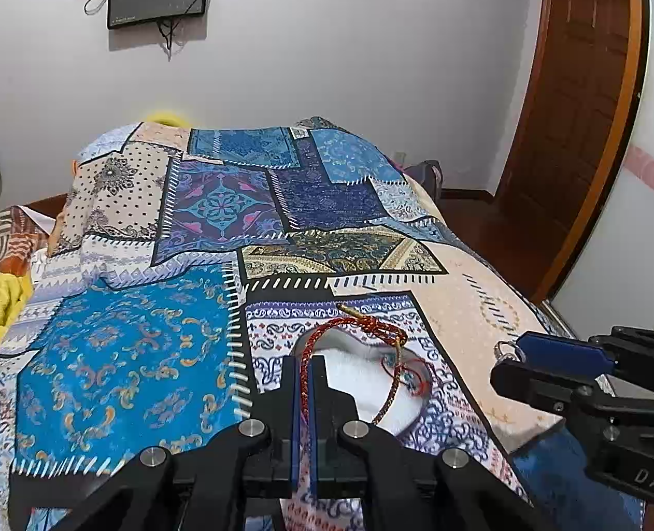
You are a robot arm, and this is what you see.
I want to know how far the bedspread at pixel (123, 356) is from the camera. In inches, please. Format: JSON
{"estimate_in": 8.3}
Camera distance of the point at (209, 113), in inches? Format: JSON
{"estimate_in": 48.0}
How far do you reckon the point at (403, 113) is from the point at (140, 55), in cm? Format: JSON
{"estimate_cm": 131.4}
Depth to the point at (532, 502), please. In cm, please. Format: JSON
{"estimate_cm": 14.2}
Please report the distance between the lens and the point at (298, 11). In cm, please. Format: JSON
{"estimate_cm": 104.7}
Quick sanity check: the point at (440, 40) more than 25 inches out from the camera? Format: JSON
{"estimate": true}
